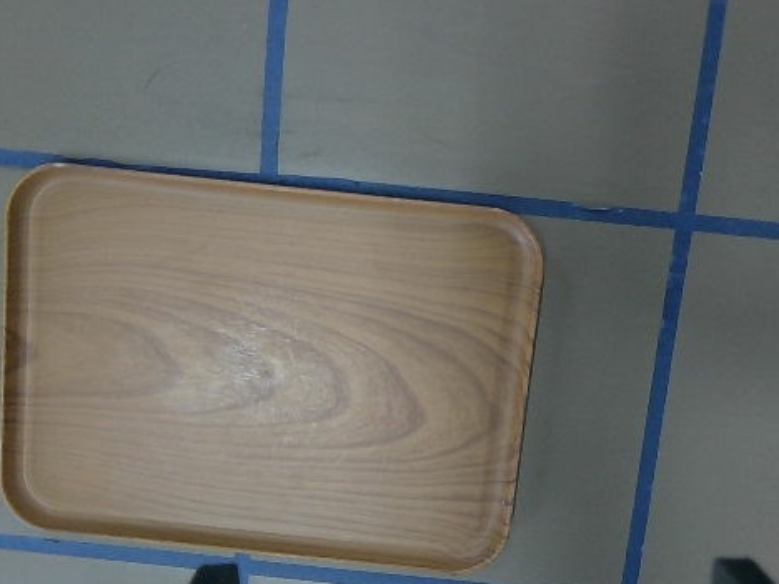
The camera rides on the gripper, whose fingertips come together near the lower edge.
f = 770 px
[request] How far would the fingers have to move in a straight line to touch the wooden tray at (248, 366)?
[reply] 32.6 cm
